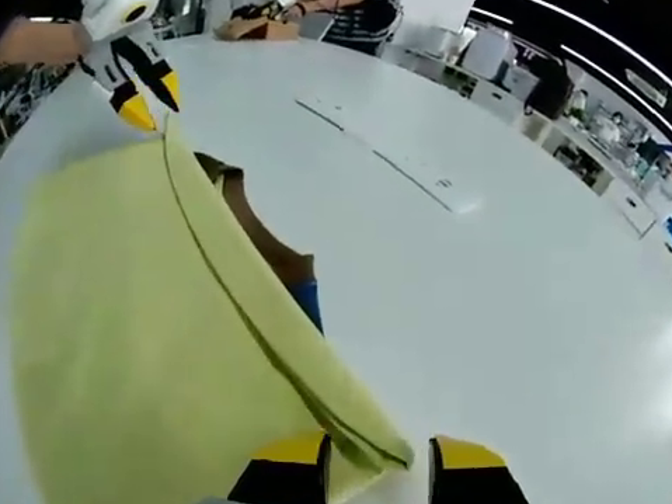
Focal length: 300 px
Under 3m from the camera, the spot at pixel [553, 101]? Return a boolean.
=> true
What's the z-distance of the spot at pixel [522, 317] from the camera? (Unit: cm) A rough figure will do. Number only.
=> 19
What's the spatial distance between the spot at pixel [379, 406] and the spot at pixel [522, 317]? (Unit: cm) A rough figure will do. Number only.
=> 14
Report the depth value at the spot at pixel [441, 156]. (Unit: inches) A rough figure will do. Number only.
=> 14
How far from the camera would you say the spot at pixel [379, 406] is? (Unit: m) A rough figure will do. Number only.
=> 0.12
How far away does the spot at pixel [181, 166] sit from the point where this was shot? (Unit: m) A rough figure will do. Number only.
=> 0.23
